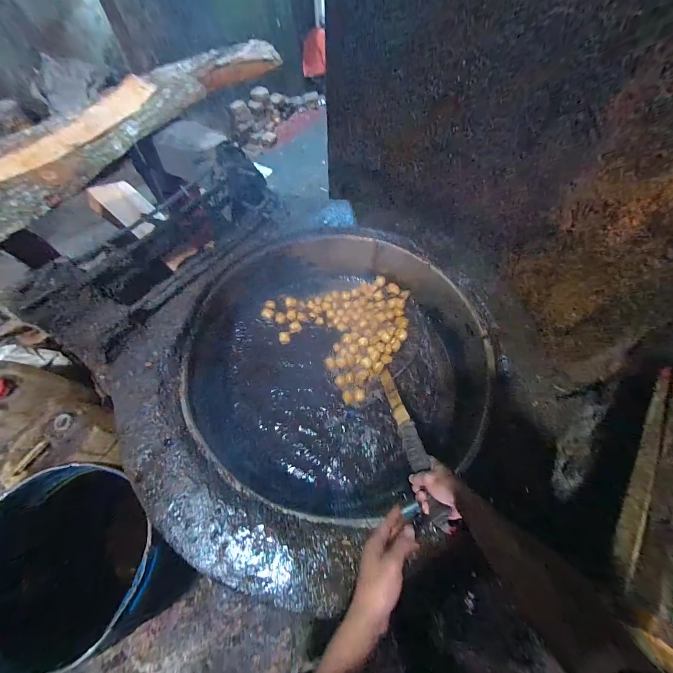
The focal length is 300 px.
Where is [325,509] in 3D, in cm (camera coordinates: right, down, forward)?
(-3.0, 47.2, 80.8)

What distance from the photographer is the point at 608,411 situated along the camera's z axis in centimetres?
104.9

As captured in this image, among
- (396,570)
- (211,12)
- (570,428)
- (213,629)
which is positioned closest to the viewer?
(396,570)

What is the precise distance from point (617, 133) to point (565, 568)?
39.25 inches

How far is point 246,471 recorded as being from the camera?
83.5cm

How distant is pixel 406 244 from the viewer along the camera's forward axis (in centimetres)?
96.4

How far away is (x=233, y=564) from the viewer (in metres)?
0.545

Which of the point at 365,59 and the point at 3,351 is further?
the point at 3,351

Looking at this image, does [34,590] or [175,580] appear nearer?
[34,590]

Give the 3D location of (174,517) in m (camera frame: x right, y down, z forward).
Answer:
(-0.315, 0.353, 0.575)

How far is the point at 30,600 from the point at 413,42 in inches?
67.09

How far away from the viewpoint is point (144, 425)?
2.158 feet

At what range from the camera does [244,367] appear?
3.205ft

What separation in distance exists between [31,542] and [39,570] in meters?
0.068

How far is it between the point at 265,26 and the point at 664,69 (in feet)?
7.078

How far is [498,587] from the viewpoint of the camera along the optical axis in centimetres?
63.0

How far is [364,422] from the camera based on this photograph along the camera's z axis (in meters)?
0.921

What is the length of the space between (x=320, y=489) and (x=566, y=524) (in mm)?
569

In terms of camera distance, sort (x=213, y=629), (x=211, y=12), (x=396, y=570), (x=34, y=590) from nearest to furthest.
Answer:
(x=396, y=570) → (x=34, y=590) → (x=213, y=629) → (x=211, y=12)

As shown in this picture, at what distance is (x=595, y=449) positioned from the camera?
1.002 meters

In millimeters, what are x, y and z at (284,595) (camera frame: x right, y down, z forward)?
(-92, 461, 525)

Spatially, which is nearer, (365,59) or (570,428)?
(365,59)

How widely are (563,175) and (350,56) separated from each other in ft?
2.529
